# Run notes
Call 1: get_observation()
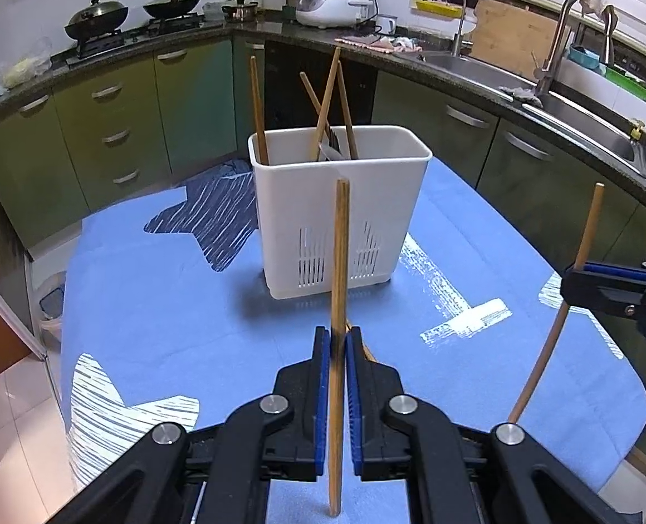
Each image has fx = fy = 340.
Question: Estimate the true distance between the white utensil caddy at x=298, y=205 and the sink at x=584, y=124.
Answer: ~95.0 cm

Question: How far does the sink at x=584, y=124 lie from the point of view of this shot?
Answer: ~70.8 cm

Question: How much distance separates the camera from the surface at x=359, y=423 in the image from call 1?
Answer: ~7.6 cm

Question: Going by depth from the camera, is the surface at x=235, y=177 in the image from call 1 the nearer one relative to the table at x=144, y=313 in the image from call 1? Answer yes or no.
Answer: no

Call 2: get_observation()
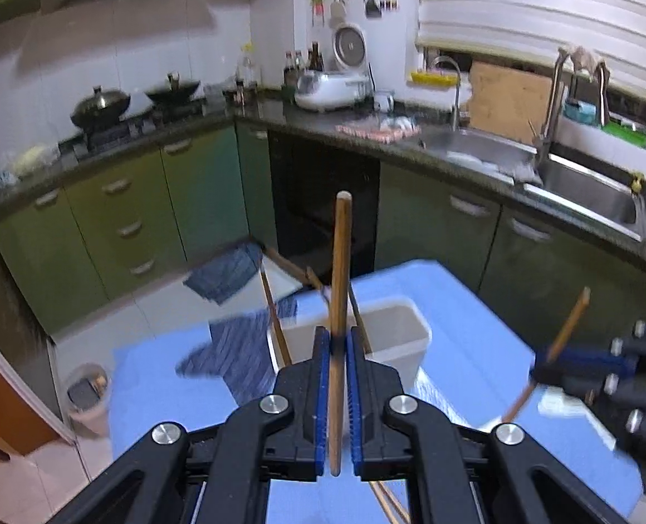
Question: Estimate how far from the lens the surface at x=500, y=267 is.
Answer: ~84.3 cm

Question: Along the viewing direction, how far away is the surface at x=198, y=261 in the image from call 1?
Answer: ~37.8 cm

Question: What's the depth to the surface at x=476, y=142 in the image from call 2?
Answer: ~106.2 cm

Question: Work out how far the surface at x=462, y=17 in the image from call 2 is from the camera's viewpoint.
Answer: ~109.2 cm

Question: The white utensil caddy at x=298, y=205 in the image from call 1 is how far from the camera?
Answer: ~26.0 cm

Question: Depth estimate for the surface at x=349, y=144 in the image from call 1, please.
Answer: ~28.4 cm

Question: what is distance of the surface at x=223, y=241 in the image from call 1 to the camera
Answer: ~40.2 cm

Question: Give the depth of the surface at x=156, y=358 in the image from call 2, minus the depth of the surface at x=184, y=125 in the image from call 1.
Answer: -101.3 cm

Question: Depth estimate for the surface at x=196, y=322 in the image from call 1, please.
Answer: ~32.2 cm

